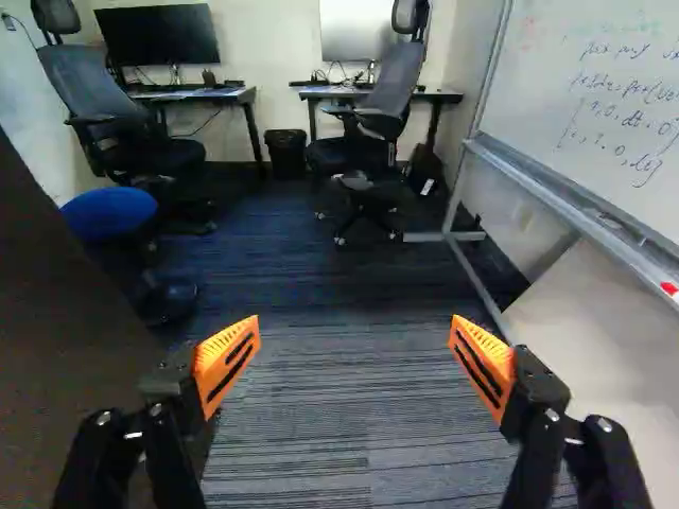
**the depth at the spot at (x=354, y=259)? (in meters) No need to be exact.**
About 1.56 m from the camera.

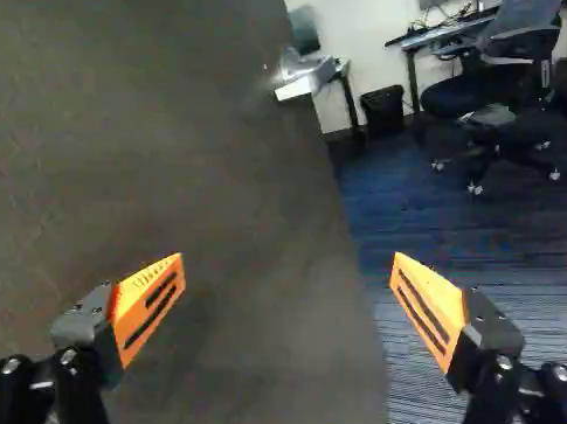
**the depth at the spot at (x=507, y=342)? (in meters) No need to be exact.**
About 0.11 m from the camera.

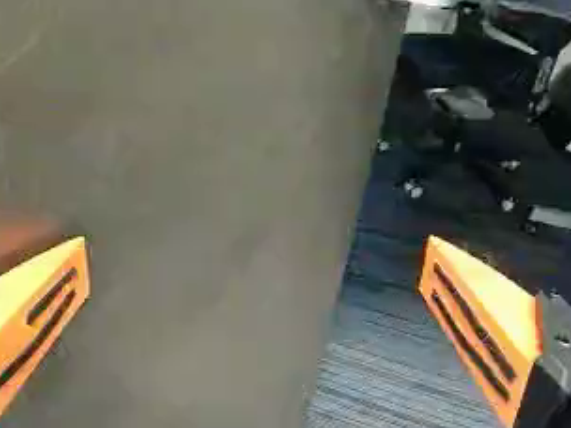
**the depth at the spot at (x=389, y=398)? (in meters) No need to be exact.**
About 1.19 m from the camera.

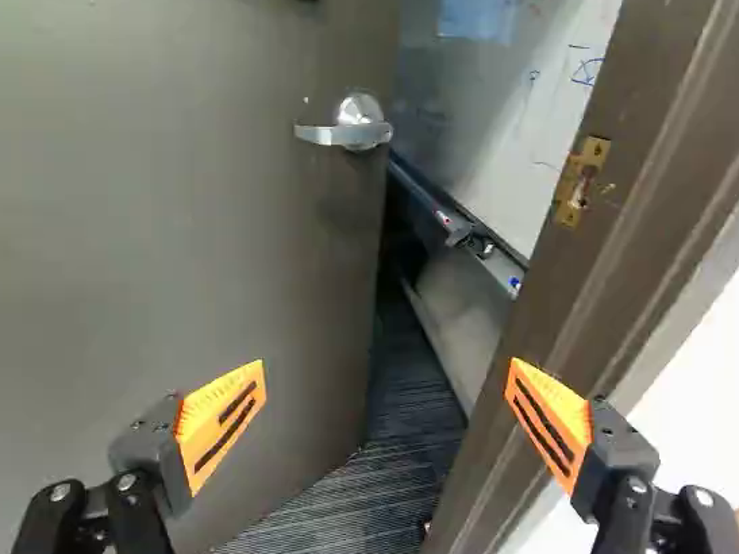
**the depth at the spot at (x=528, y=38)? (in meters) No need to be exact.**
About 0.77 m from the camera.

